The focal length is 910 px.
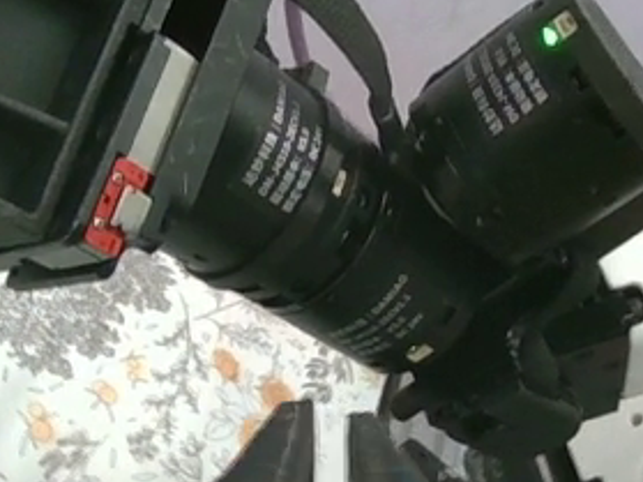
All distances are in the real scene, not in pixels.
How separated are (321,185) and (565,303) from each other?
0.306 feet

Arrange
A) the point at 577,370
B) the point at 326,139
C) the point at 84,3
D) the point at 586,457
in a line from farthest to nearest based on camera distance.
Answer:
the point at 586,457 → the point at 577,370 → the point at 326,139 → the point at 84,3

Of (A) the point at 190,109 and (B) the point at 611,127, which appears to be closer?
(A) the point at 190,109

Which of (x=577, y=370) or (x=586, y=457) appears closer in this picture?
(x=577, y=370)

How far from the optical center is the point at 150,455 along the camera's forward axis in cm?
46.0

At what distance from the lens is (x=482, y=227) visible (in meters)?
0.239

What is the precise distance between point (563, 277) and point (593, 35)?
81 millimetres

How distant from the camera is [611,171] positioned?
8.73 inches

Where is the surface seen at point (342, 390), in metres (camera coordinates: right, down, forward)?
(0.014, 0.101, 0.602)

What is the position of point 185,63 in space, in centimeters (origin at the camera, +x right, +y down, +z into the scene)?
(-2.9, -3.7, 19.5)

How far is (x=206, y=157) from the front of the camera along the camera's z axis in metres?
0.194

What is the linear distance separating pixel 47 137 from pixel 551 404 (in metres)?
0.174

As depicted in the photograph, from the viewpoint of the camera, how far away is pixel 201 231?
0.719 ft

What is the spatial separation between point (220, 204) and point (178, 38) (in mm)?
39

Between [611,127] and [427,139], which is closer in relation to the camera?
[611,127]

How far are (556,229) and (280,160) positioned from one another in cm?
7.5

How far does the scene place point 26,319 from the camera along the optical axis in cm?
46.4

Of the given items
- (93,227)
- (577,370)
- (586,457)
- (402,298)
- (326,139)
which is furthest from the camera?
(586,457)

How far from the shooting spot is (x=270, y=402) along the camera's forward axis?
547 millimetres

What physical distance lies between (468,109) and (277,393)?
357 mm

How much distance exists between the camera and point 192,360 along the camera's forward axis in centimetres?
52.6

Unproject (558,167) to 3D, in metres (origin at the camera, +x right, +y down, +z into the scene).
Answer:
(0.058, -0.018, 0.224)

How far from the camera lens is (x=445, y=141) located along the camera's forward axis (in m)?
0.234
